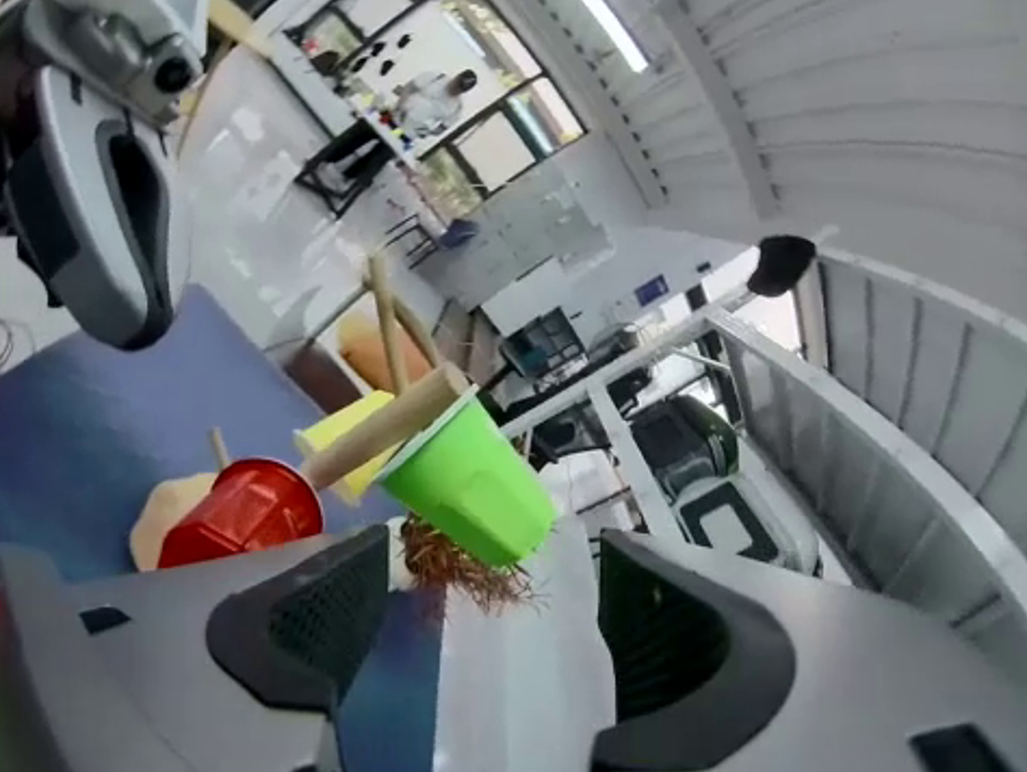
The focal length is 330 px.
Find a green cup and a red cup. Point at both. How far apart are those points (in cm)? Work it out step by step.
Green cup: at (458, 475), depth ≈ 13.5 cm
Red cup: at (261, 506), depth ≈ 13.2 cm
Offset in the image plane ≈ 9.8 cm
Depth offset = 13.5 - 13.2 = 0.3 cm
Distance = sqrt(offset in the image plane^2 + depth offset^2) = sqrt(9.8^2 + 0.3^2) = 9.8 cm
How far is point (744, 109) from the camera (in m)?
1.510
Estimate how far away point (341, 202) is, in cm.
269.2
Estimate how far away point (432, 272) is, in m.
3.855
